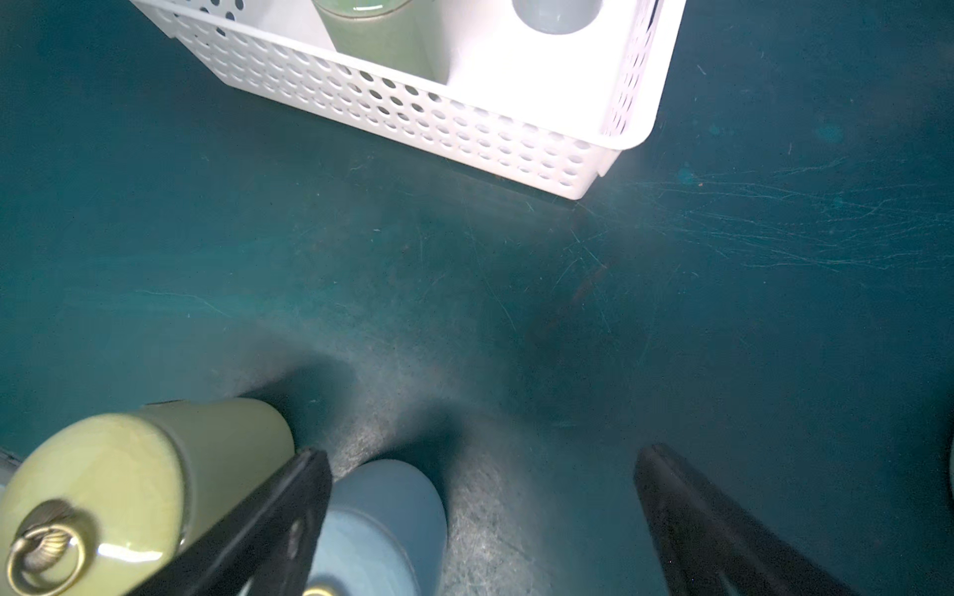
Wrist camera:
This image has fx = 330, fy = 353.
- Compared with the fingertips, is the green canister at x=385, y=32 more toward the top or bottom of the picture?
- The green canister at x=385, y=32 is closer to the top edge than the fingertips.
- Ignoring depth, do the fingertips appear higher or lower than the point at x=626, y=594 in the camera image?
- The fingertips are higher in the camera image.
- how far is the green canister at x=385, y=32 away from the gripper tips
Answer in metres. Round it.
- Looks like 0.23 m.
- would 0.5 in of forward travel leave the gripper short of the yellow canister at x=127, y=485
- yes
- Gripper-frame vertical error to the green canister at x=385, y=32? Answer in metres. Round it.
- Shift 0.13 m up.
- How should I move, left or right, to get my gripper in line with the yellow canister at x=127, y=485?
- That's left.
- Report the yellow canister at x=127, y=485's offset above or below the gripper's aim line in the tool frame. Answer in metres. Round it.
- Move the gripper 0.04 m down.
